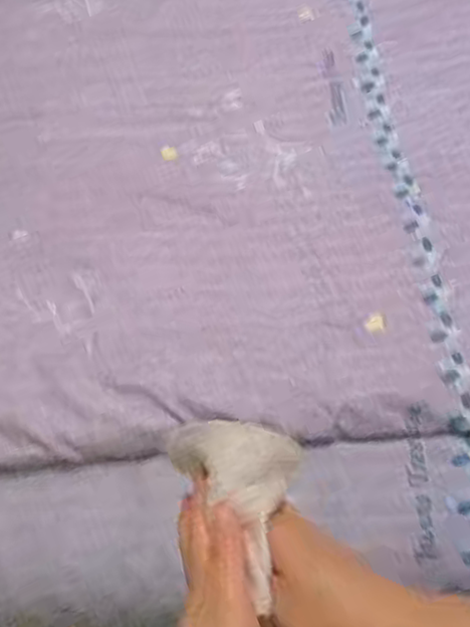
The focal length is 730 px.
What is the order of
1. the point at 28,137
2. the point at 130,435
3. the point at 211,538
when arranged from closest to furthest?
the point at 211,538
the point at 130,435
the point at 28,137

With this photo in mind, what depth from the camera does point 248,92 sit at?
116.8cm

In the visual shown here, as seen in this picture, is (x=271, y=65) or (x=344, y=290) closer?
(x=344, y=290)

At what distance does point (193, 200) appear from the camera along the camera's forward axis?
1.04 m

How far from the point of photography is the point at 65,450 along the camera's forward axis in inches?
34.74

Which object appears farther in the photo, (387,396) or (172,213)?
(172,213)

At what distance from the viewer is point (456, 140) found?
1114 mm

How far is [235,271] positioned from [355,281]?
161 millimetres

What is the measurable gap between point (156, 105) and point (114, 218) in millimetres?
244

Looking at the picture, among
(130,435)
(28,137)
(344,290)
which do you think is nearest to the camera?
(130,435)

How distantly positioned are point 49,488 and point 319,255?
18.26 inches

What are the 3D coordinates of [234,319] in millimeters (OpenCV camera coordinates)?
(-2, 5, 947)

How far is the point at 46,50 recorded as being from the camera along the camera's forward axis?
3.928ft

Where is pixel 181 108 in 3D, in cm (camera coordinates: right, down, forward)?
(-8.8, -33.2, 115.1)

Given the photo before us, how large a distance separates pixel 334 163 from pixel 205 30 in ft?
1.20

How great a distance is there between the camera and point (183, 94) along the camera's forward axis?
1.17 m

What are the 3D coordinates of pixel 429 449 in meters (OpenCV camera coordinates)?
(0.234, 0.162, 0.927)

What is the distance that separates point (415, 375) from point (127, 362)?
14.09 inches

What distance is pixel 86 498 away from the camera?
0.91 meters

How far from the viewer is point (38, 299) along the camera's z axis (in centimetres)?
95.8

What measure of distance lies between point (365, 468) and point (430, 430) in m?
0.09

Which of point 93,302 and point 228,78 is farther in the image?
point 228,78

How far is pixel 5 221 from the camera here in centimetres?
103.1
